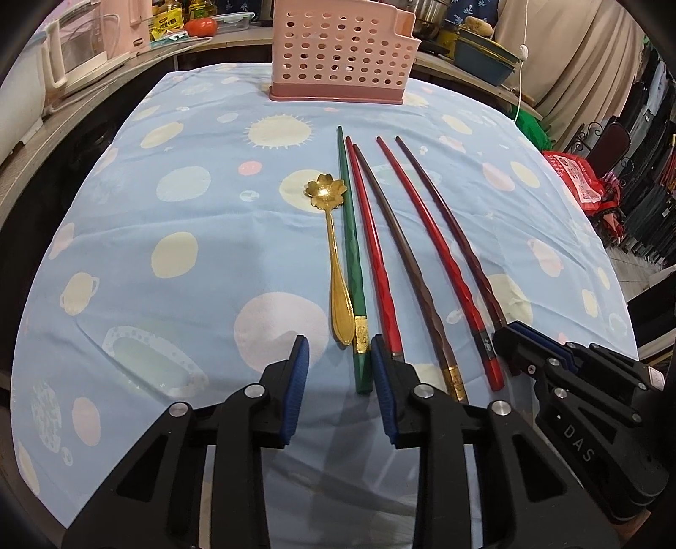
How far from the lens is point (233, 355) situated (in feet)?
0.388

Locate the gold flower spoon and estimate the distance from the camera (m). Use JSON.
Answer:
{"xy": [333, 270], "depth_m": 0.151}

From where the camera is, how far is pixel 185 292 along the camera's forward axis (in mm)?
130

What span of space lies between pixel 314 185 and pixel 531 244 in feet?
0.668

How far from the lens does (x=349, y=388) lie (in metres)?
0.119

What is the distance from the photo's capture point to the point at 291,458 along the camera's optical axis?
0.097 meters

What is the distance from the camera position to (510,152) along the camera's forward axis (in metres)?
0.299

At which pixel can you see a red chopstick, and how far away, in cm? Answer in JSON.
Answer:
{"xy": [371, 236], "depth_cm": 16.5}

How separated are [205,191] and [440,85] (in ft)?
2.703

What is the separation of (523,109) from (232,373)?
96.8 cm

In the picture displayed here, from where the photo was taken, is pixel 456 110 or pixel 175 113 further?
pixel 456 110

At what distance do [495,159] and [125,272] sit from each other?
0.398 meters

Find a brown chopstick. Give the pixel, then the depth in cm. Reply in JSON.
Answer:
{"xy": [412, 269], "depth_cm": 15.8}

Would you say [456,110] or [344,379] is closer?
[344,379]

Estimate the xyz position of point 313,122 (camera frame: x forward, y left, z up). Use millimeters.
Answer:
(237, 26, 157)

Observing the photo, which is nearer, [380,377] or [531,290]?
[380,377]

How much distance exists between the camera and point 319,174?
0.194 meters

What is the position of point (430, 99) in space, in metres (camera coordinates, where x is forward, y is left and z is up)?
(0.341, -0.153, 0.290)

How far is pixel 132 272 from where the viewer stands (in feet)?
0.424

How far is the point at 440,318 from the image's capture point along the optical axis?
0.469ft

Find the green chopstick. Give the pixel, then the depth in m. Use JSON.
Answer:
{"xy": [351, 253], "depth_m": 0.158}
